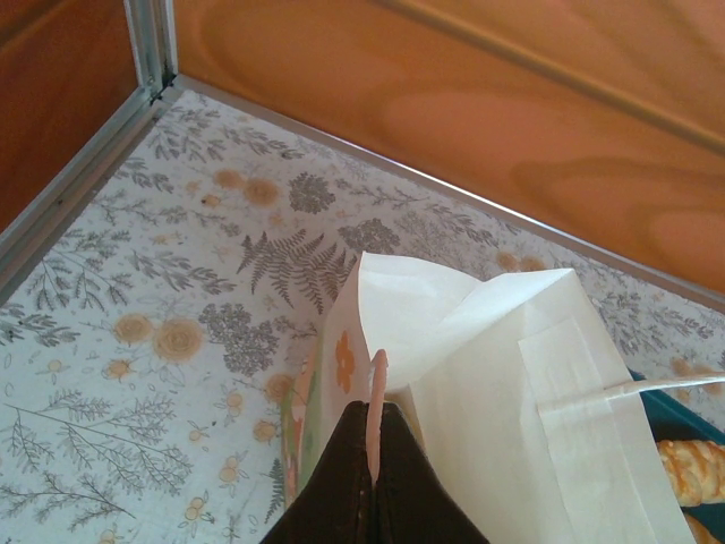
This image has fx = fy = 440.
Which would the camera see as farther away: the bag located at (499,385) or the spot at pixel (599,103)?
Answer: The spot at pixel (599,103)
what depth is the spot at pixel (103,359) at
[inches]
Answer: 15.0 inches
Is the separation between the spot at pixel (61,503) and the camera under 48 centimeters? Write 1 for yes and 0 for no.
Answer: 1
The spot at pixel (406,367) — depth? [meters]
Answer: 0.282 meters
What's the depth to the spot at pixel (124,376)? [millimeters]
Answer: 379 millimeters
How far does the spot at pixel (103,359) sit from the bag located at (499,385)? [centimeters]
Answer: 33.0 centimeters
